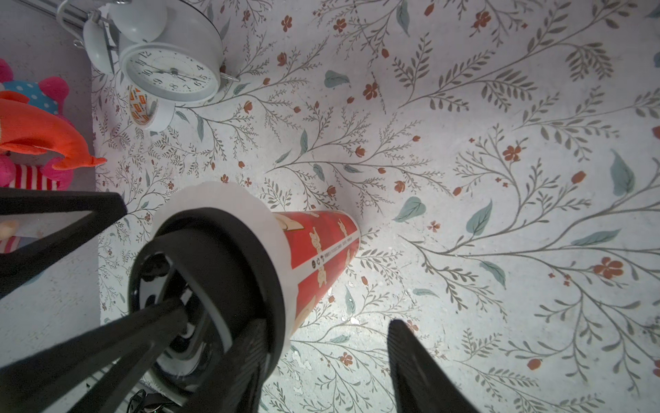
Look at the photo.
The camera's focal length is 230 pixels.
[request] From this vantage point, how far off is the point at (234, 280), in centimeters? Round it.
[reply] 10 centimeters
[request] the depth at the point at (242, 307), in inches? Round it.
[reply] 4 inches
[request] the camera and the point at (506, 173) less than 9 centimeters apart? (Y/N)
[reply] N
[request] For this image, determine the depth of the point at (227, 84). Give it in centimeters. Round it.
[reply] 34 centimeters
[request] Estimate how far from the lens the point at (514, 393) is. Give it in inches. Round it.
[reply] 8 inches
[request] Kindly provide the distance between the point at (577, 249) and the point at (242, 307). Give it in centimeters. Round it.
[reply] 26 centimeters
